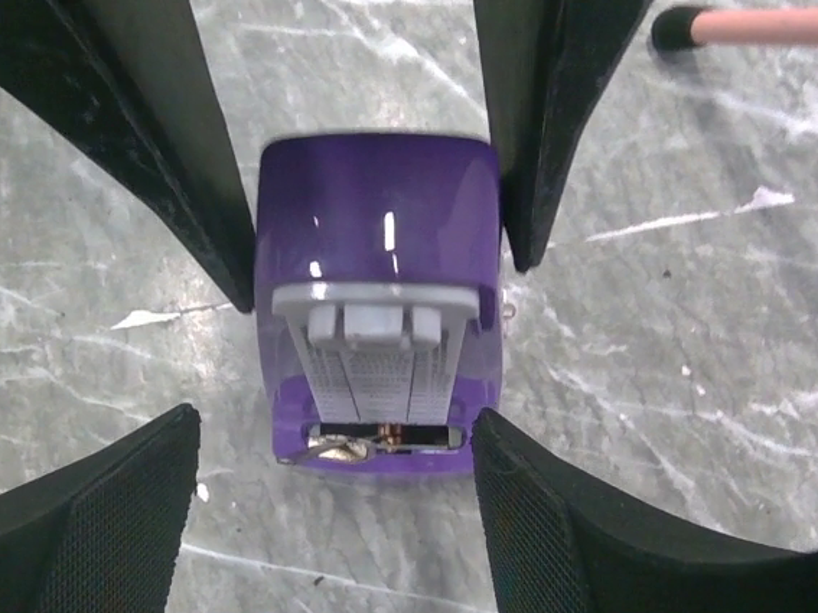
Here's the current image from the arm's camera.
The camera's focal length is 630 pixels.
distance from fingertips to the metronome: 6 cm.
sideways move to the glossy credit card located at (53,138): Not visible.
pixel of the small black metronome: Not in the image.
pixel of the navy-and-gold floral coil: Not in the image.
